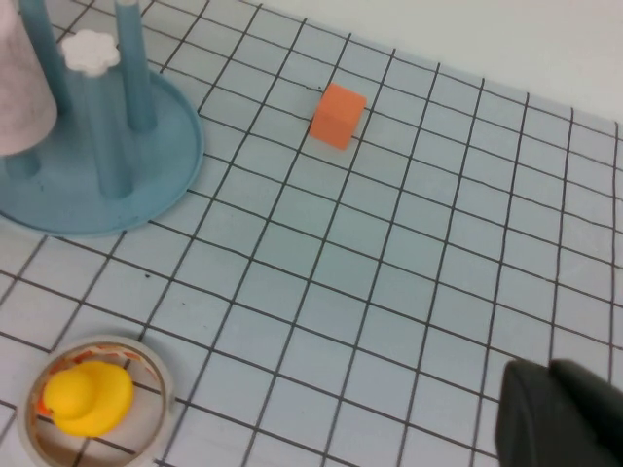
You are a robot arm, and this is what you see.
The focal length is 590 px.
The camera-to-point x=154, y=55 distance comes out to 54 centimeters.
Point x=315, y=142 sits 52 centimeters from the camera.
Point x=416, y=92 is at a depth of 58 centimeters.
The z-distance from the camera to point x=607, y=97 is 59 centimeters.
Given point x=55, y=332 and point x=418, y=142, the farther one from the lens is point x=418, y=142.
